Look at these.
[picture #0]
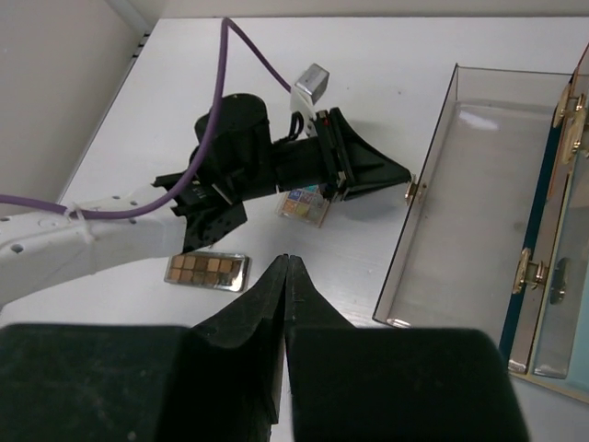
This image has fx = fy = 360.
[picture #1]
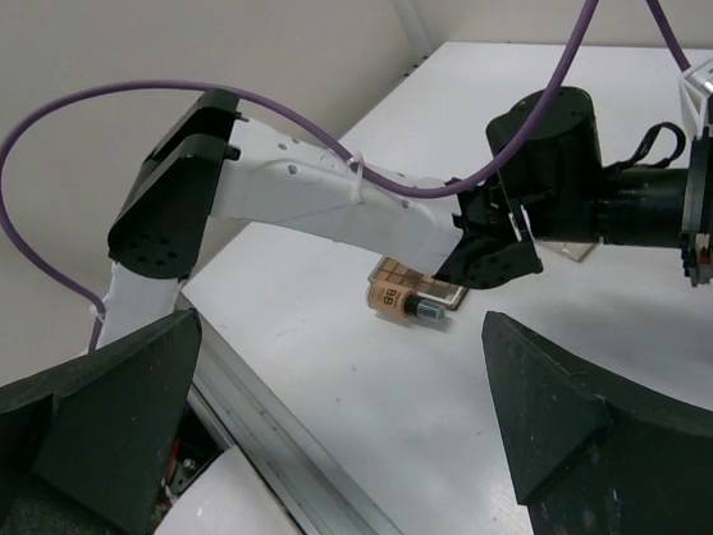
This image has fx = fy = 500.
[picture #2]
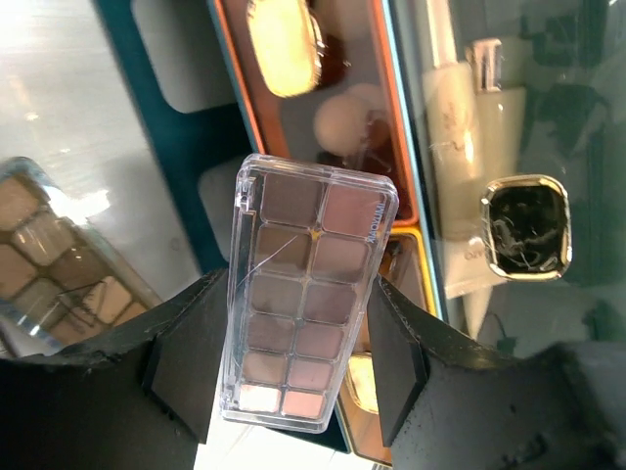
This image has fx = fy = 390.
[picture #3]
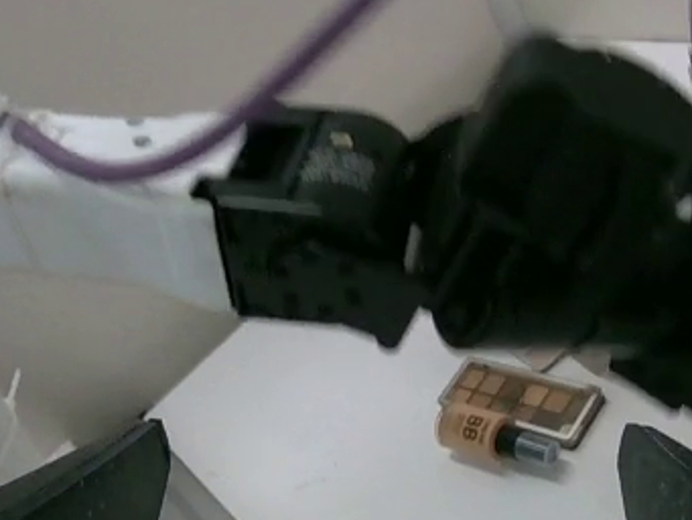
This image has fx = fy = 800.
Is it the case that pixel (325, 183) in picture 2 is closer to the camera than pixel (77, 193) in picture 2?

yes

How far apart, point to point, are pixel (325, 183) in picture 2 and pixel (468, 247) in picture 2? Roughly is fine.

8 cm

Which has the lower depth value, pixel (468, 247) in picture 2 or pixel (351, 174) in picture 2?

pixel (351, 174) in picture 2

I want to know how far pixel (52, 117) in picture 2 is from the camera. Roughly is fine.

18 cm

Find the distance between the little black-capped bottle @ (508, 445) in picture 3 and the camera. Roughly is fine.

55 cm

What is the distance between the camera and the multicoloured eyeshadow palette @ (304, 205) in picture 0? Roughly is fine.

51 cm

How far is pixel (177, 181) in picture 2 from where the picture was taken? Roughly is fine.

24 cm

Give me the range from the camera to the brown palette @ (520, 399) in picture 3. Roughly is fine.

60 cm

